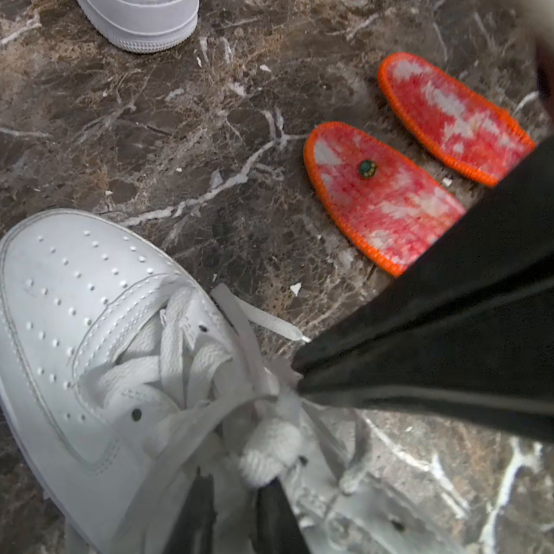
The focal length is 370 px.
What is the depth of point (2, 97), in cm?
22.9
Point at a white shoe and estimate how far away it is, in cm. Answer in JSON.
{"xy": [139, 5], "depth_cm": 22.6}
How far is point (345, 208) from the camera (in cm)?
23.7
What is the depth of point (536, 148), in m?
0.066
